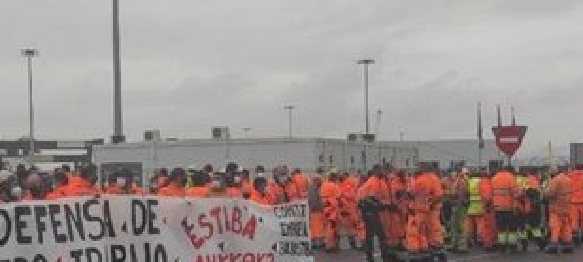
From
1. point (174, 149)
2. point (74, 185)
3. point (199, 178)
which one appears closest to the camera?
point (74, 185)

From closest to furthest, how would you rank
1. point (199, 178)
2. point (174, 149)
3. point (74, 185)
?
point (74, 185) → point (199, 178) → point (174, 149)

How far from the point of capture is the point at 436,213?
55.3ft

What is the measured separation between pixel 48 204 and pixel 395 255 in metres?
6.91

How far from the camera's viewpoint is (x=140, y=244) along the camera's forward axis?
13.0 meters

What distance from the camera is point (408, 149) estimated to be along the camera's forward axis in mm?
63262

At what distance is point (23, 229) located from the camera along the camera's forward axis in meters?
11.6

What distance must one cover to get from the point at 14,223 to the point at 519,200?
35.9 feet

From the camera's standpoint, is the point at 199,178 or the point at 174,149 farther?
the point at 174,149

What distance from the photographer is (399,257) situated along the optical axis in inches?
674

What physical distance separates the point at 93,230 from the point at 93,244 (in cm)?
16

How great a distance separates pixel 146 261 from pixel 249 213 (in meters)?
2.24

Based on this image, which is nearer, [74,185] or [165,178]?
[74,185]

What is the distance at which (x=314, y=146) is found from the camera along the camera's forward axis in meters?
48.9

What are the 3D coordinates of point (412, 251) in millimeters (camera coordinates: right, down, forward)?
(1977, 1976, 16702)

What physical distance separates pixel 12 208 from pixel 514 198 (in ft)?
34.6

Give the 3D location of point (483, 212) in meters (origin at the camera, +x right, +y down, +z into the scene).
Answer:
(3.78, 1.59, 20.04)

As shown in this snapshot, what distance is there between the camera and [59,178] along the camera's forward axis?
14128 millimetres

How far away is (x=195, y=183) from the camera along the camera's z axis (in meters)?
18.3

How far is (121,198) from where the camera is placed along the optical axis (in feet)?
42.3

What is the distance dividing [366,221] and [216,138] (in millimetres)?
40944

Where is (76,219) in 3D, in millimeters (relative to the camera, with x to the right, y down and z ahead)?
(-2534, 1048, 12166)
